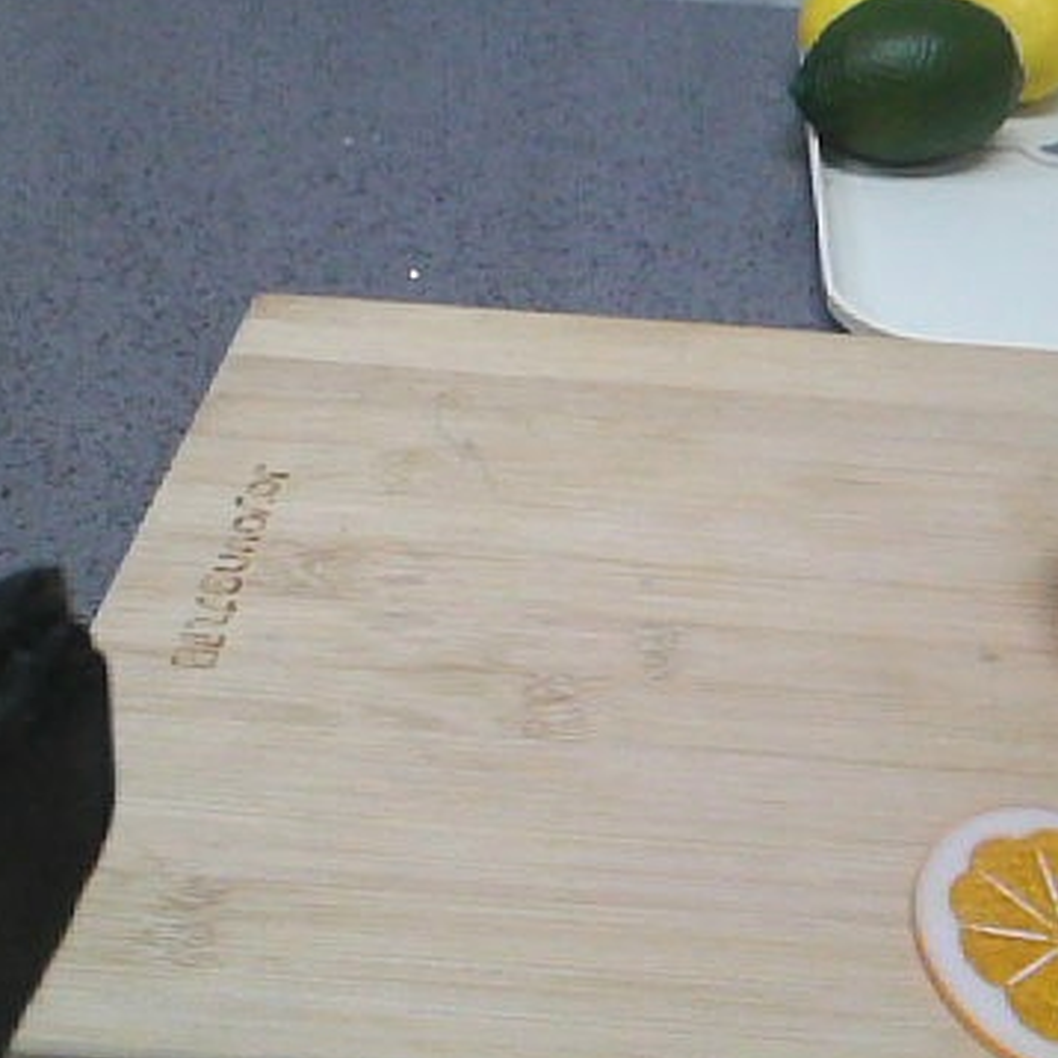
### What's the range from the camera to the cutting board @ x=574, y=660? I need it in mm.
Estimated at 329 millimeters.

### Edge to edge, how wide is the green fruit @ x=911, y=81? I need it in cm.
Looks like 7.7 centimeters.

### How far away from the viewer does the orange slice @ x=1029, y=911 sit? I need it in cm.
27.9 centimeters.

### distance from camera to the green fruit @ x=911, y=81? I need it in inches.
Looks like 21.0 inches.

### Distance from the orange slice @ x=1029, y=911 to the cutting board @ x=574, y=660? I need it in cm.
I get 11.0 centimeters.

